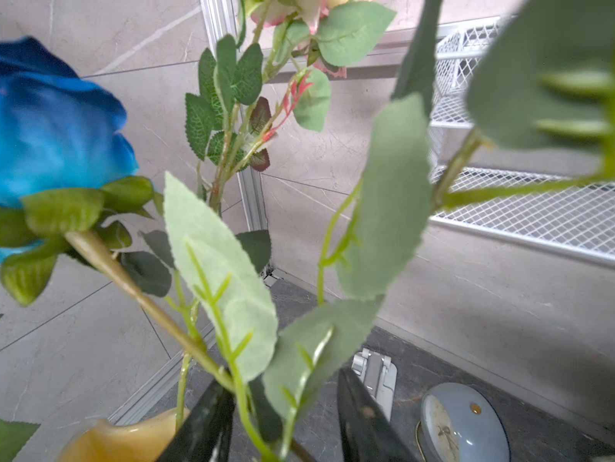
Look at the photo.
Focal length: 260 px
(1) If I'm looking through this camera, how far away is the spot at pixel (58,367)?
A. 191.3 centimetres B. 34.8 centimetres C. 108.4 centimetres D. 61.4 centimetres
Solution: B. 34.8 centimetres
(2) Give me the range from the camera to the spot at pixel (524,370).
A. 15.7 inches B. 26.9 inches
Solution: A. 15.7 inches
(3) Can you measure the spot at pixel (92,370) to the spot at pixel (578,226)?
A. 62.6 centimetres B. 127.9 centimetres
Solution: A. 62.6 centimetres
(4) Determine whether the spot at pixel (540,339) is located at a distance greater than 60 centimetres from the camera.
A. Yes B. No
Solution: B. No
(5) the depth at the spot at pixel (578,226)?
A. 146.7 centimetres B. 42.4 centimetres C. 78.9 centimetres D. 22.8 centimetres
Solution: D. 22.8 centimetres
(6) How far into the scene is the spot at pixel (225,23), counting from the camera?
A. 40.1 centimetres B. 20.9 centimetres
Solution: A. 40.1 centimetres
